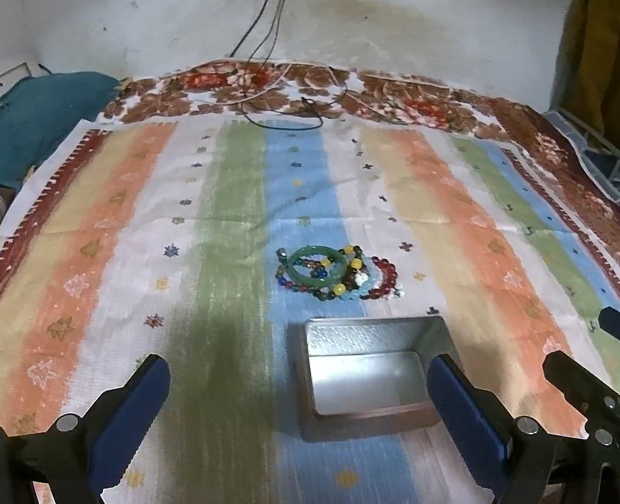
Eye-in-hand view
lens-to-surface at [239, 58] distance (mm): 893
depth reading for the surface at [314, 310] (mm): 363
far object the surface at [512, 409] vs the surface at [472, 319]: surface at [472, 319]
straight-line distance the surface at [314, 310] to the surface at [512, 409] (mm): 266
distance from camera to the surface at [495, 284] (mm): 424
